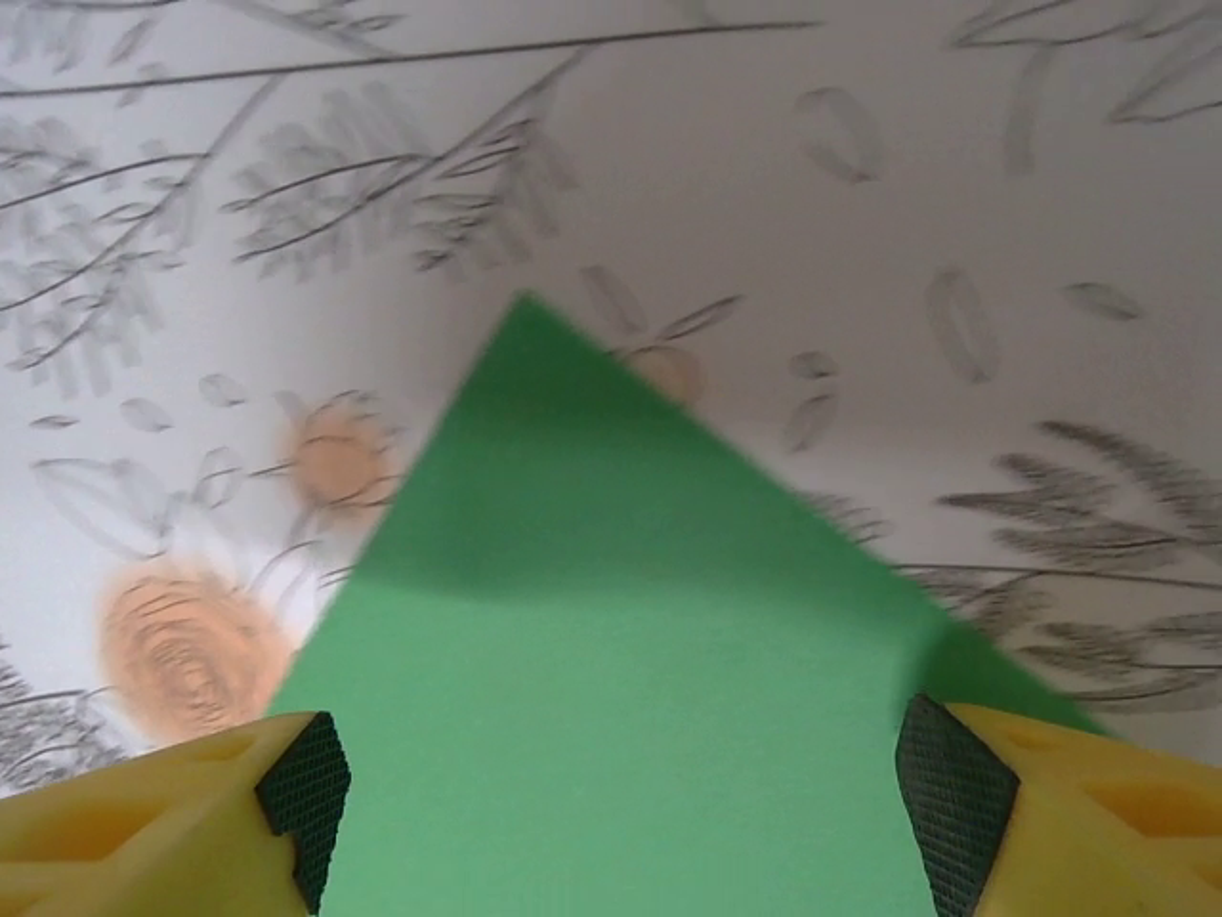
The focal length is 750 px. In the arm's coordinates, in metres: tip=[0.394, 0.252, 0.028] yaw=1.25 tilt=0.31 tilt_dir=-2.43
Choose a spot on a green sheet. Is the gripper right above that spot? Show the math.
Green sheet: at (611, 575)
Where the gripper would land: (650, 682)
Gap right in the image ≈ -0.004 m
Gap up in the image ≈ 0.016 m
Image right, in the arm's axes = (cos(yaw), sin(yaw)) = (cos(1.25), sin(1.25)) = (0.315, 0.949)
Image up, in the arm's axes = (-sin(yaw), cos(yaw)) = (-0.949, 0.315)
Move = gap right × image right + gap up × image up = -0.004 × (0.315, 0.949) + 0.016 × (-0.949, 0.315) = (-0.016, 0.001) m
New position = tip + move = (0.394, 0.252) + (-0.016, 0.001) = (0.378, 0.253) m
Distance to move = √((-0.016)² + 0.001²) = 0.016 m
Lined up (within 0.02 m)? 0.016 < 0.02, so yes
